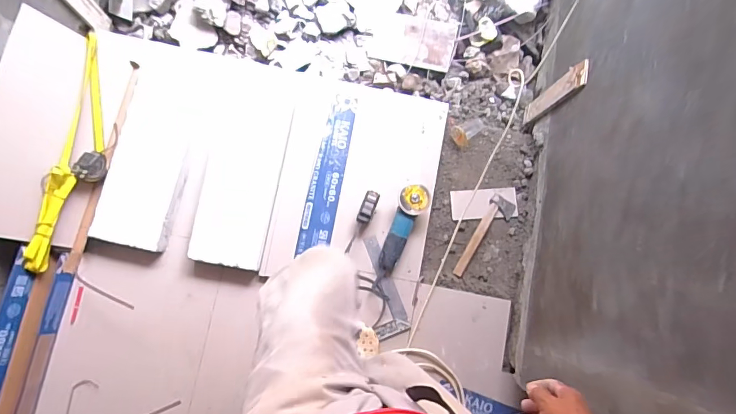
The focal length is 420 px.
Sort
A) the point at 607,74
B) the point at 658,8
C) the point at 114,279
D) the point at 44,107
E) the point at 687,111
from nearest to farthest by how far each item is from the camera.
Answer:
the point at 687,111 < the point at 658,8 < the point at 607,74 < the point at 44,107 < the point at 114,279

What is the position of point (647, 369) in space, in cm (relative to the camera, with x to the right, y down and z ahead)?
(46.2, 26.9, 69.9)

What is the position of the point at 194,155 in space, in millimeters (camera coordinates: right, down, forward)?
(-511, -152, 1245)

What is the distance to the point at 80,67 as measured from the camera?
3.798ft

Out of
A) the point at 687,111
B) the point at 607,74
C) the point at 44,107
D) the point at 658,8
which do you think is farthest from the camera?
the point at 44,107

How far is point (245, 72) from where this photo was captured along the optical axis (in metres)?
1.389

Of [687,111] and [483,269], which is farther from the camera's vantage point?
[483,269]

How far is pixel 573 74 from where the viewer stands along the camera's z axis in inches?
44.47

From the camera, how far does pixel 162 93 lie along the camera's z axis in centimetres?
128.3

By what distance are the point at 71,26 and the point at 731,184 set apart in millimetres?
1566

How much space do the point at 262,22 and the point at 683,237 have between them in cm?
129.9

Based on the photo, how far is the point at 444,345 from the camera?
4.146ft

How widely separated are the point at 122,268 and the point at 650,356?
4.278 feet

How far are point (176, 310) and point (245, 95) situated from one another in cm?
69.5

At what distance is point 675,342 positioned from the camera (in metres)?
0.655

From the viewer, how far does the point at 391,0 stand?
1427mm

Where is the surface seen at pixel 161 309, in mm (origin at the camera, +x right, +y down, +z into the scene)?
(-613, 306, 1255)

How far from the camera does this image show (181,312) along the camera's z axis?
1.257 metres

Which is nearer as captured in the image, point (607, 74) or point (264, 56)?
point (607, 74)

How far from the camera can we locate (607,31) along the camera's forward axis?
1022 millimetres

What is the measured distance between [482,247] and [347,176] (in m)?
0.481

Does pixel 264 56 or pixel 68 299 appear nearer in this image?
pixel 68 299

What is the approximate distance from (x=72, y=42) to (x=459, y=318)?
1.331 m
